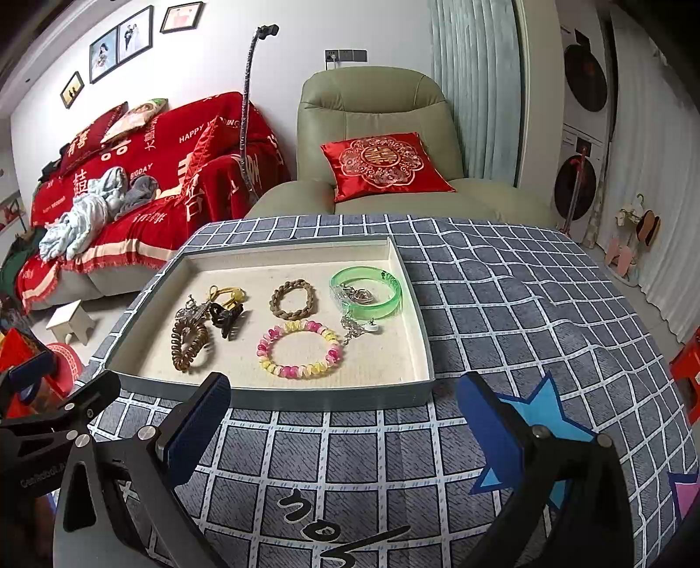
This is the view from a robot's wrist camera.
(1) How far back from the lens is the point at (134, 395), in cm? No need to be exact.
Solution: Approximately 19 cm
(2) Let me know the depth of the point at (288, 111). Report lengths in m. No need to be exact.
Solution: Approximately 1.32 m
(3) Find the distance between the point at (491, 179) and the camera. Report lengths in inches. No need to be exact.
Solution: Approximately 40 in
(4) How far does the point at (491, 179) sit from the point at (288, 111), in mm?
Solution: Approximately 1199 mm
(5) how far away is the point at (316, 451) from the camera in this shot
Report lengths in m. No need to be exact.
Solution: Approximately 0.16 m
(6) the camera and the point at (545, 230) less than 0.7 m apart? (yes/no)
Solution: Yes
